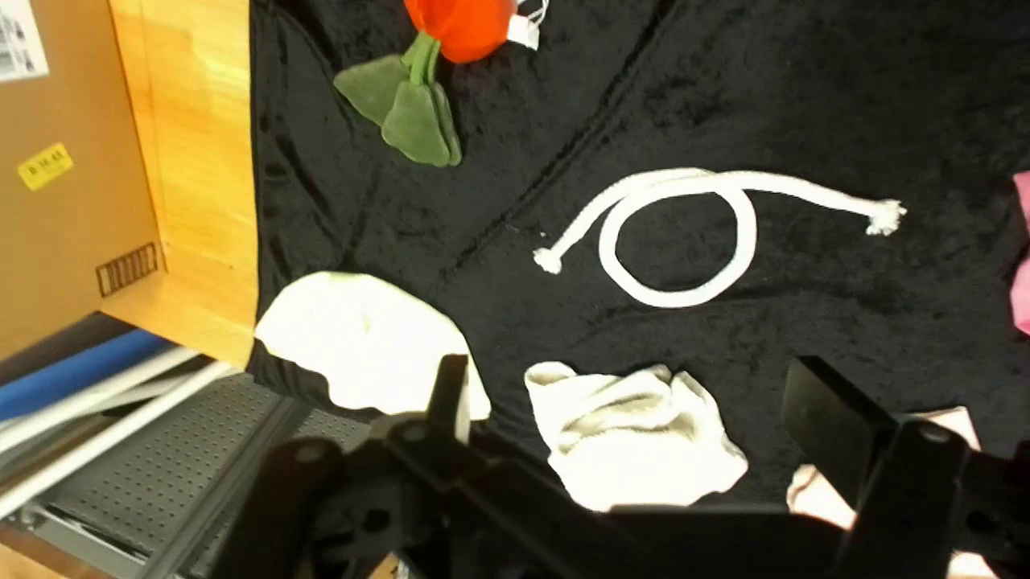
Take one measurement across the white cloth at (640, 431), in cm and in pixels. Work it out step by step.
Physical size ≈ 17.9 cm
Edge pixels: (543, 438), (722, 426)
Size in pixels = √((722 − 543)² + (438 − 426)²) = 179 px
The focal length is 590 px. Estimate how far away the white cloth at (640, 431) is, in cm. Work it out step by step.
Depth = focal length × physical size ÷ size in pixels = 590 × 17.9 ÷ 179 = 59.0 cm
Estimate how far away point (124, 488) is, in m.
1.14
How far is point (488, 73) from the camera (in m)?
0.49
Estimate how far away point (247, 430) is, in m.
1.33
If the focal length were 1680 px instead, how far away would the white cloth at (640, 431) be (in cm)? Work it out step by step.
Depth = focal length × physical size ÷ size in pixels = 1680 × 17.9 ÷ 179 = 168.0 cm
